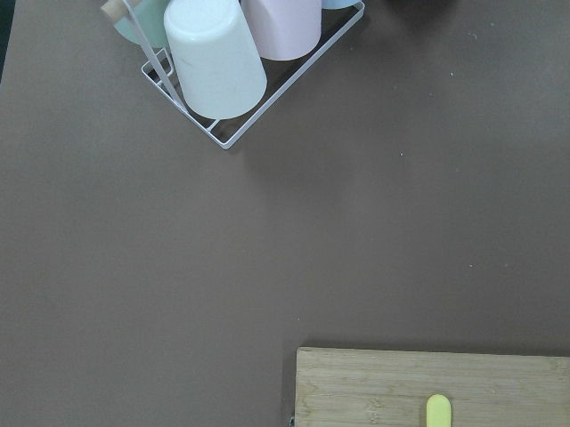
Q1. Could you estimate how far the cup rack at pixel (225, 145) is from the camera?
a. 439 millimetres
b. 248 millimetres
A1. a

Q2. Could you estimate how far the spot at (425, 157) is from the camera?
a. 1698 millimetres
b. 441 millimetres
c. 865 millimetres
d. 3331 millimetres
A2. b

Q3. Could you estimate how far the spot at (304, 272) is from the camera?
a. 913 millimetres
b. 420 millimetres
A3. b

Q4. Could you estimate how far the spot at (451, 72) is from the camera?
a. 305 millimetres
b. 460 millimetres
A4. b

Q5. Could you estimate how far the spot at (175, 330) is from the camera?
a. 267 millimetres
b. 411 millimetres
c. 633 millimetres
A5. b

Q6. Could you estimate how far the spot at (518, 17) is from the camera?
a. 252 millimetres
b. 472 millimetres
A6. b

